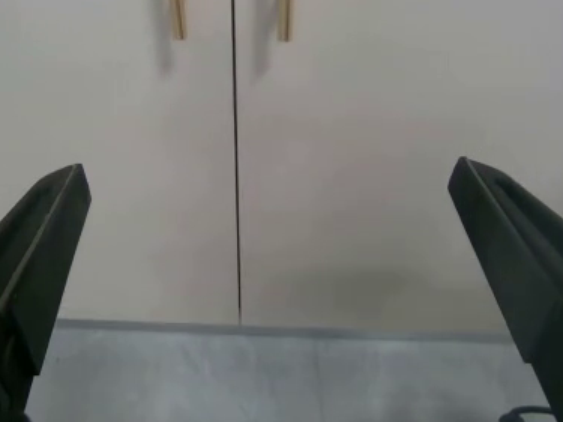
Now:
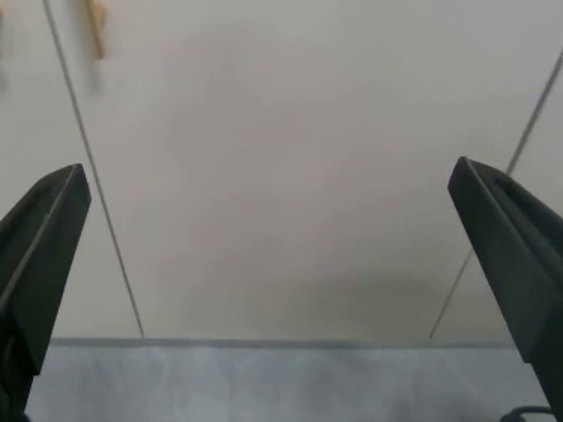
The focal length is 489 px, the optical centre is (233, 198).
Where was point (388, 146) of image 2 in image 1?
[537, 135]
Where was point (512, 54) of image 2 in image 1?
out of view
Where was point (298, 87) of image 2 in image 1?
[467, 77]
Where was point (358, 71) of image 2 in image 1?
[529, 62]
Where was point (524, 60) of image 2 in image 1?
out of view
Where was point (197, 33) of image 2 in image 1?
[386, 22]
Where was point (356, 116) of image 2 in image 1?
[515, 105]
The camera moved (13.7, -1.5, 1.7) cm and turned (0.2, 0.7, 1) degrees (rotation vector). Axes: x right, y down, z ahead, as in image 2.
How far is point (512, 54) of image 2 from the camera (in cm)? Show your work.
Same point in image 1: out of view, so can't triangulate
Estimated depth ≈ 36.7 cm
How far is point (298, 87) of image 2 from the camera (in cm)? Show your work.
Same point in image 1: (467, 77)
Lens distortion: small
Corrected for the turn = (467, 77) rotated by (-0.2, -0.7, -1) degrees = (457, 76)
Parallax in x = 457 - 298 = 159 px
Pixels from centre = 457 - 233 = 224 px
Depth = (focal length * move right - pixels from centre * move ahead) / parallax = (489 * 13.7 - 224 * 1.7) / 159 = (6699.3 - 380.8) / 159 = 6318.5 / 159 = 39.7 cm
